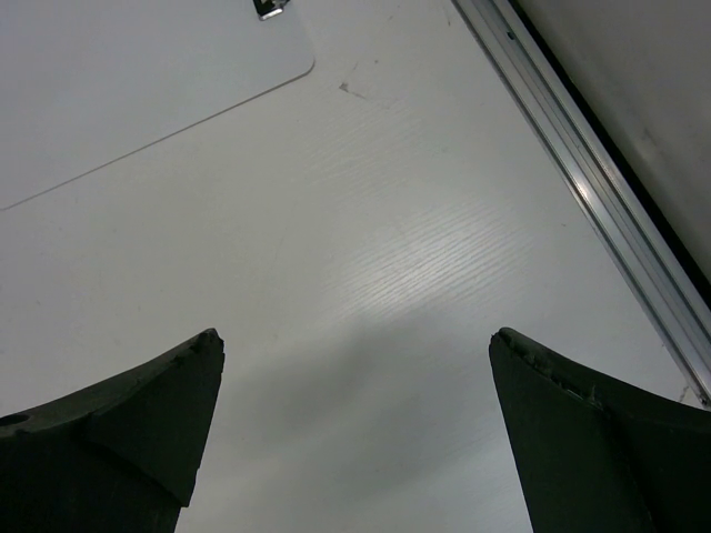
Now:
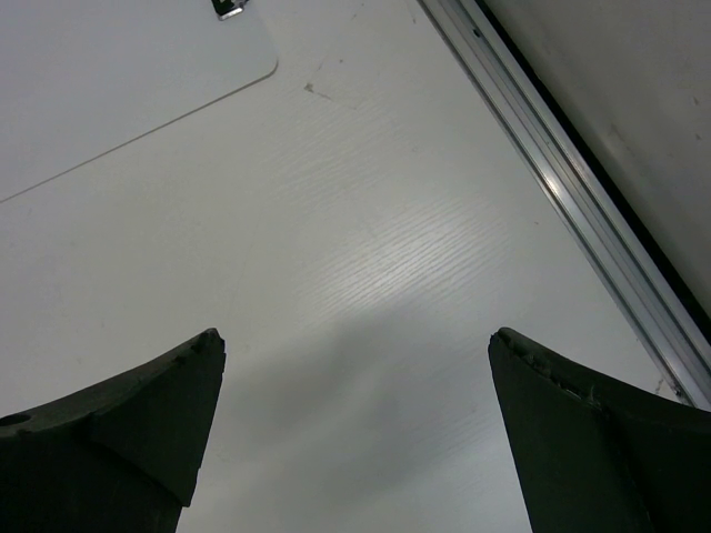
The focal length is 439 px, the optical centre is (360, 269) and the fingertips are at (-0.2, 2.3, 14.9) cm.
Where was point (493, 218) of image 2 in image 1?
[521, 219]
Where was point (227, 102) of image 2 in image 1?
[265, 99]
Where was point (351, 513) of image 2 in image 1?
[364, 508]
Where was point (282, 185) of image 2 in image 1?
[315, 181]
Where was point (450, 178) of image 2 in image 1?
[479, 178]
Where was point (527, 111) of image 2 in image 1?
[558, 114]
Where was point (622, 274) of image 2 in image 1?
[650, 280]
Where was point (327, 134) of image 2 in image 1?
[359, 133]
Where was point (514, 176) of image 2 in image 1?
[544, 178]
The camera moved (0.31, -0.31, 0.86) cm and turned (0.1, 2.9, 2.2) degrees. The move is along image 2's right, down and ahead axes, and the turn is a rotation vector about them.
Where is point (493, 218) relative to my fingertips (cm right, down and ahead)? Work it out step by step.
In image 1: (521, 219)
Lens distortion: small
With the camera's turn undone = (521, 219) rotated by (-0.1, -2.9, -2.2) degrees = (494, 215)
Parallax in y = 215 − 218 = -3 px, too small to triangulate
Estimated depth ≈ 31.0 cm
Right of the camera = (x − centre x) × depth ÷ focal length = (493 − 360) × 31.0 ÷ 439 = 9.4 cm
Down from the camera = (y − centre y) × depth ÷ focal length = (218 − 269) × 31.0 ÷ 439 = -3.6 cm
Offset = (right, down, depth) − fingertips = (9.4, -3.6, 31.0) − (-0.2, 2.3, 14.9) = (9.6, -5.9, 16.1) cm
Is that point where the fingertips would close? no
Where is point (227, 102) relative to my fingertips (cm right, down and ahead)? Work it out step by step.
In image 1: (265, 99)
Lens distortion: small
With the camera's turn undone = (265, 99) rotated by (-0.1, -2.9, -2.2) degrees = (235, 102)
Parallax in x = 235 − 227 = 8 px, too small to triangulate
Estimated depth ≈ 33.1 cm
Right of the camera ≈ -10.2 cm
Down from the camera ≈ -12.7 cm
Offset = (right, down, depth) − fingertips = (-10.2, -12.7, 33.1) − (-0.2, 2.3, 14.9) = (-10.0, -15.0, 18.2) cm
Is that point where the fingertips would close? no
